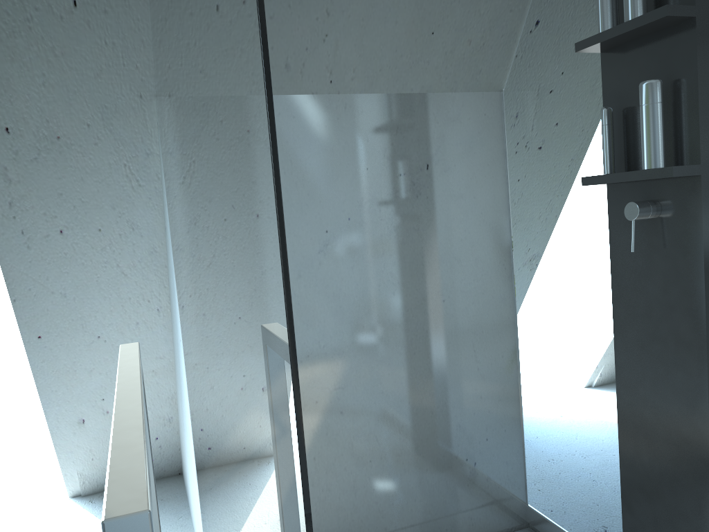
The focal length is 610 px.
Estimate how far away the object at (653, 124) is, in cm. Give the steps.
Opposite edges: (650, 79), (652, 169)
Physical size ≈ 17.8 cm
Size in the image = √((652 − 650)² + (169 − 79)²) = 90 px
Depth = focal length × physical size / size in the image = 610 × 17.8 / 90 = 120.6 cm
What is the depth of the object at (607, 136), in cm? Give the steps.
Opposite edges: (607, 107), (608, 174)
Physical size ≈ 14.7 cm
Size in the image = √((608 − 607)² + (174 − 107)²) = 67 px
Depth = focal length × physical size / size in the image = 610 × 14.7 / 67 = 133.8 cm
